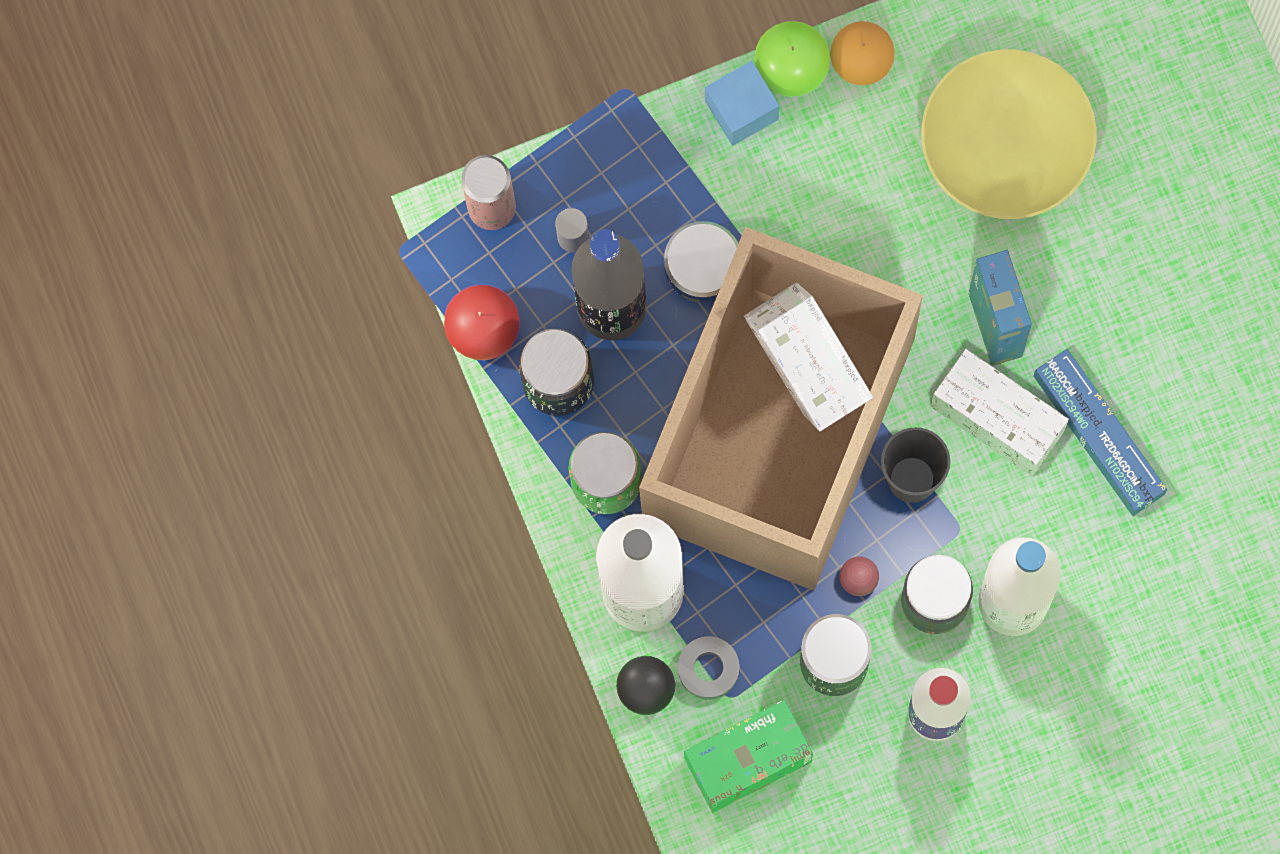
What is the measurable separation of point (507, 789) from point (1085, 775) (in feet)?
3.661

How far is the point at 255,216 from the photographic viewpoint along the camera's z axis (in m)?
6.088

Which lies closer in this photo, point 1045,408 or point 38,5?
point 1045,408

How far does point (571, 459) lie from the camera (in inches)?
197.33

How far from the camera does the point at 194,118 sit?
6.114 meters

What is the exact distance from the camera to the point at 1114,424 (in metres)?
5.069

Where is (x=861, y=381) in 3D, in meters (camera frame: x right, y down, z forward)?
(0.231, -0.047, 4.884)

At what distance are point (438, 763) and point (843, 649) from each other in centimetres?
111.7

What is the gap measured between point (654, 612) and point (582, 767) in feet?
3.343

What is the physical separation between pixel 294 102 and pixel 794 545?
149.8 cm

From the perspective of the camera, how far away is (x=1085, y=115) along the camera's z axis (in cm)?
513.5

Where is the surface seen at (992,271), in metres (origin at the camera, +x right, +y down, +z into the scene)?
(0.374, -0.165, 4.965)

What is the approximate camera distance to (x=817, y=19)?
6.124 metres

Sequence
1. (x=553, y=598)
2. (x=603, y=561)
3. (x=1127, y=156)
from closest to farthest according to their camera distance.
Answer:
(x=603, y=561), (x=1127, y=156), (x=553, y=598)

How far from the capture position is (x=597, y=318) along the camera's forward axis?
5.033 m

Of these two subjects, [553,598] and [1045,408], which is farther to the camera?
[553,598]

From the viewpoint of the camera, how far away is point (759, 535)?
4.870 m
